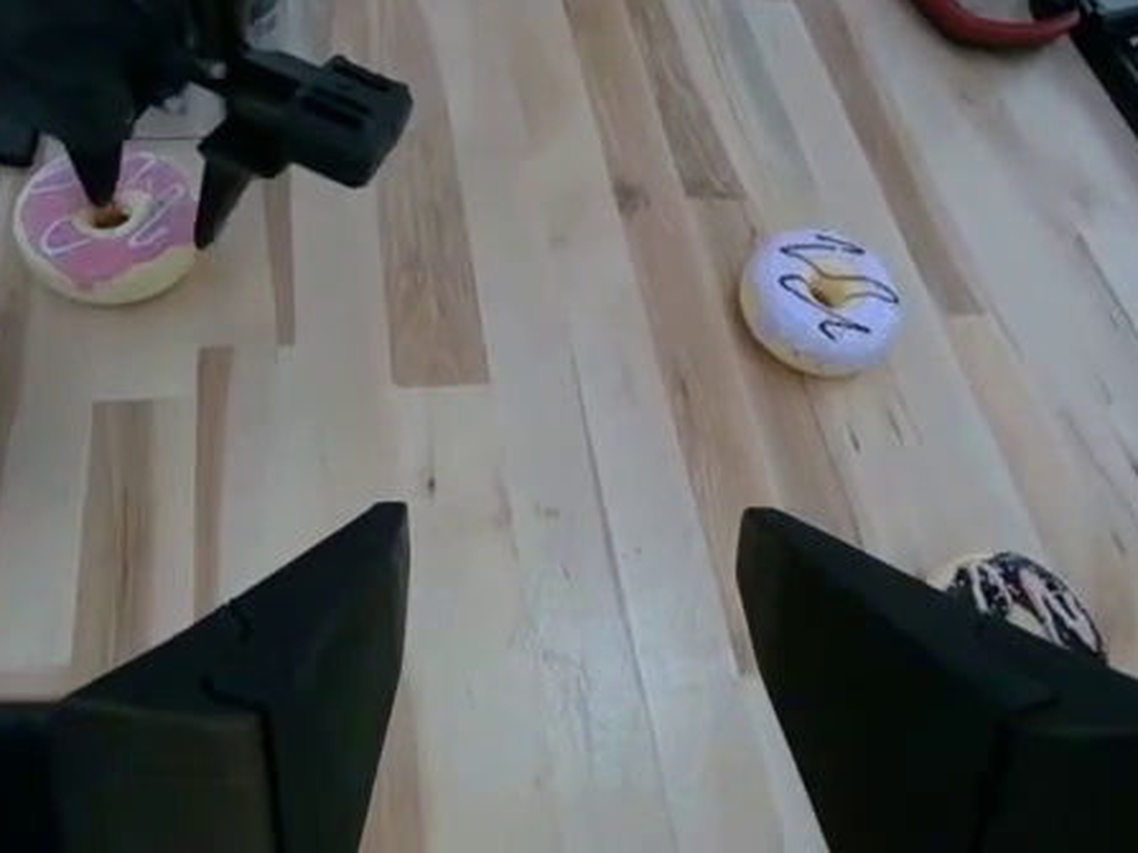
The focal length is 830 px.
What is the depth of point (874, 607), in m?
0.075
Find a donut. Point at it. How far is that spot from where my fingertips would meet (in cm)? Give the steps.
Where the fingertips would meet: pixel (579, 541), depth ≈ 10.9 cm
Donut: pixel (818, 294), depth ≈ 43.4 cm
Ahead = object depth - fingertip depth = 43.4 - 10.9 = 32.5 cm
Right of the fingertips ≈ 15.8 cm
Down from the fingertips ≈ -7.5 cm
Straight-line distance = sqrt(ahead^2 + right^2 + down^2) = sqrt(32.5^2 + 15.8^2 + (-7.5)^2) = 36.9 cm
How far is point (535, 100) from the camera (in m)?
0.495
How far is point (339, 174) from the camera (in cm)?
29.5
